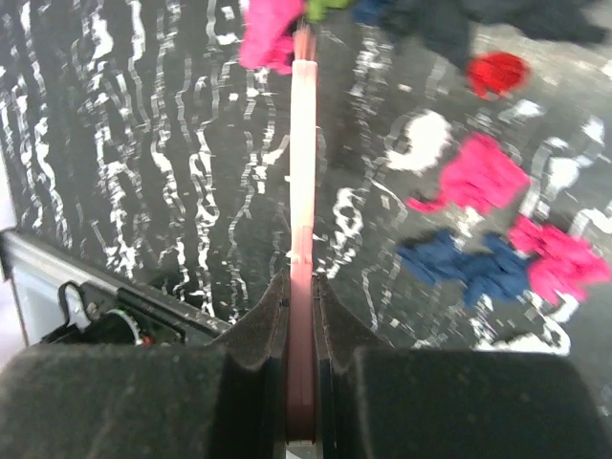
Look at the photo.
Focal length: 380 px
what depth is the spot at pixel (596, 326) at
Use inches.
Roughly 10.6 inches.
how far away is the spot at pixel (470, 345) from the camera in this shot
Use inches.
Roughly 12.6 inches.
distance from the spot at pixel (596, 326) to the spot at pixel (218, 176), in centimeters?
Roughly 34.4 centimeters.
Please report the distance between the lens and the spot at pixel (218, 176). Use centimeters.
Roughly 38.0 centimeters.
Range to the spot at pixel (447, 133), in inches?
Roughly 10.7 inches.
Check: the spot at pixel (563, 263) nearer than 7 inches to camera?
No.
